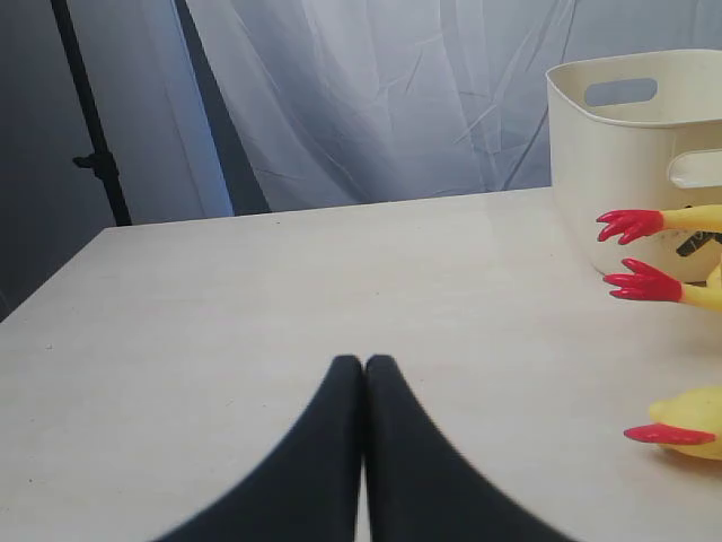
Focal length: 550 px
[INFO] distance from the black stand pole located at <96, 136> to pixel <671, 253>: 72.0 cm
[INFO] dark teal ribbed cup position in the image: not in the image
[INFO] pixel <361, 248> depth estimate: 59.3 cm
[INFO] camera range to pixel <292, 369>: 43.3 cm
